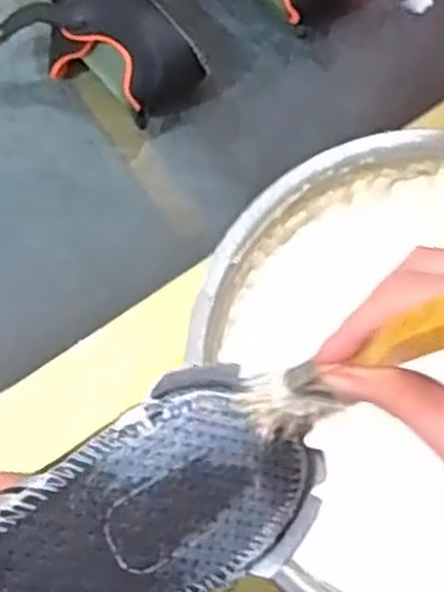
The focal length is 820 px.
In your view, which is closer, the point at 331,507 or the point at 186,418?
the point at 186,418

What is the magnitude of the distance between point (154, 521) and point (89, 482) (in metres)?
0.03

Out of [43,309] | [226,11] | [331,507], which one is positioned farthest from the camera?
[331,507]

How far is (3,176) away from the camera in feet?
2.36

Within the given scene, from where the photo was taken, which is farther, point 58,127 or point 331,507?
point 331,507

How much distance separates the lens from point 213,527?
0.34 metres

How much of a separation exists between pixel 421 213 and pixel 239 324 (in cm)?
16.0

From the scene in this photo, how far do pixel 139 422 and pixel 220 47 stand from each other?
0.51 metres

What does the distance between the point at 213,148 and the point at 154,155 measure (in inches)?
2.08

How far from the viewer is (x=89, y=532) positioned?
323 millimetres

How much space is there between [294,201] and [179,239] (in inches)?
6.30

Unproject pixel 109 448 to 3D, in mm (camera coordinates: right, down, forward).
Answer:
(-46, 62, 334)

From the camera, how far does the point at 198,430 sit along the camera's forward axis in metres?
0.35

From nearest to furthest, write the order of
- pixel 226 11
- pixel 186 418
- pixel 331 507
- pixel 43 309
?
pixel 186 418 < pixel 43 309 < pixel 226 11 < pixel 331 507

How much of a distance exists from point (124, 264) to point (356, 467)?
0.35 meters

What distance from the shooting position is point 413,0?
0.78m

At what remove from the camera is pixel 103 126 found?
0.73m

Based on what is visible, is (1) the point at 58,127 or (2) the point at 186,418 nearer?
(2) the point at 186,418

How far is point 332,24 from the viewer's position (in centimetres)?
76.3

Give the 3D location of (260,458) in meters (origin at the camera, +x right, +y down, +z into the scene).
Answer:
(0.017, 0.072, 0.365)

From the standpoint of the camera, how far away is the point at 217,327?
0.56 m

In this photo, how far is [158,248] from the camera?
2.306 feet

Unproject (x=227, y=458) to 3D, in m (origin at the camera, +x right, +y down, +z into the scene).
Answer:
(0.002, 0.070, 0.356)
